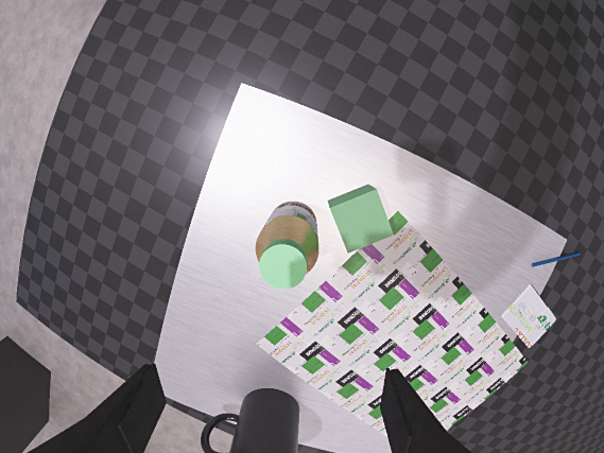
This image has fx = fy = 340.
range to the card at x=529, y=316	34.4 cm
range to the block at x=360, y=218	27.9 cm
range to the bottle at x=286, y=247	20.6 cm
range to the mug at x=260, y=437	29.2 cm
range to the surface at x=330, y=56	28.9 cm
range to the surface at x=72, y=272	34.8 cm
